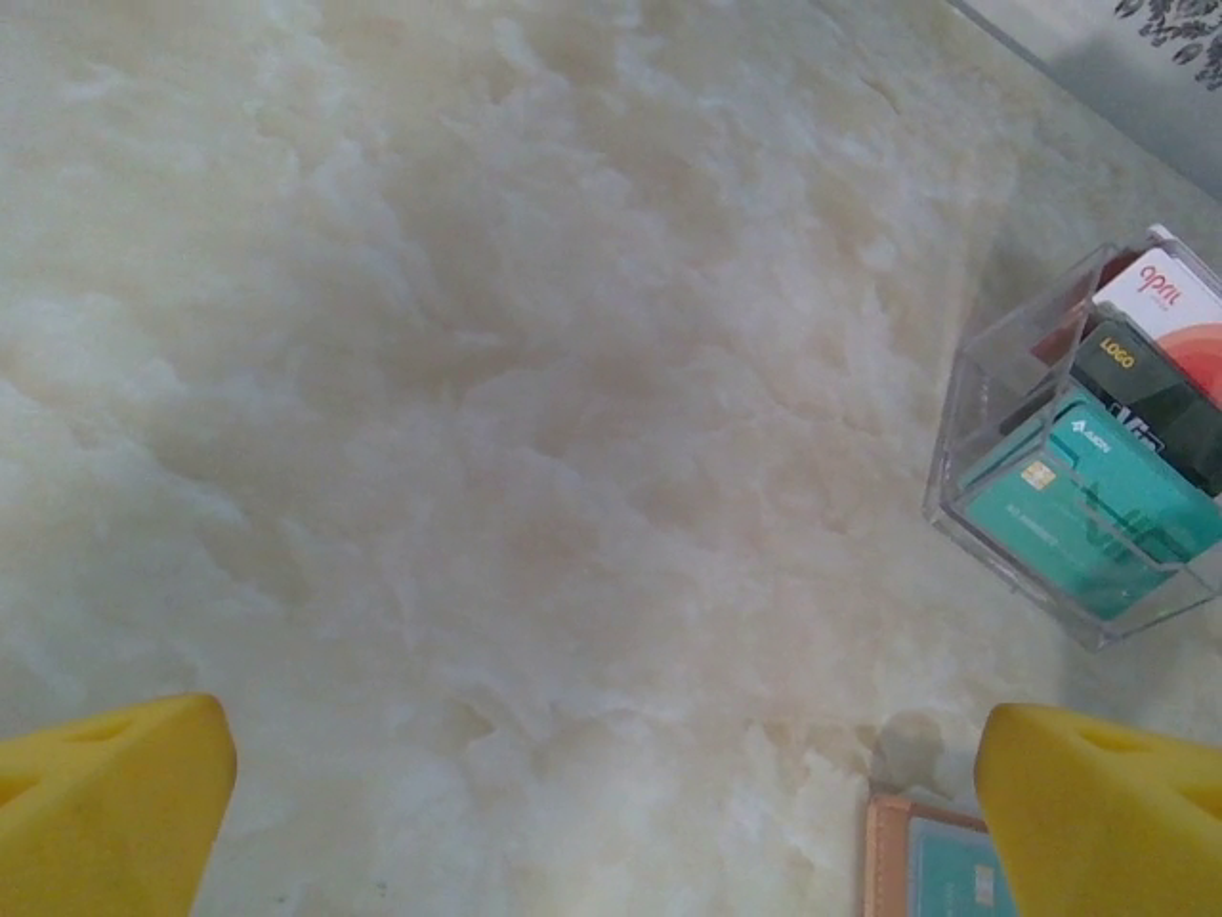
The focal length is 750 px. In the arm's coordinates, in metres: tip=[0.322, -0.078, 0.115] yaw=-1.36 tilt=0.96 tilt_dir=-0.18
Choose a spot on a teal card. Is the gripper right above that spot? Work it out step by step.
Teal card: pixel (957, 879)
Spot straight below the gripper: (395, 756)
Offset right in the picture: about 0.173 m
Offset up in the picture: about -0.032 m
Picture right, in the arm's axes = (cos(yaw), sin(yaw)) = (cos(-1.36), sin(-1.36)) = (0.209, -0.978)
Picture up, in the arm's axes = (-sin(yaw), cos(yaw)) = (0.978, 0.209)
Move = offset right * picture right + offset up * picture up = 0.173 * (0.209, -0.978) + (-0.032) * (0.978, 0.209) = (0.005, -0.176) m
Target = tip + move = (0.322, -0.078) + (0.005, -0.176) = (0.327, -0.254) m
Distance to move = sqrt(0.005^2 + (-0.176)^2) = 0.176 m
Lined up (within 0.02 m)? 0.176 >= 0.02, so no
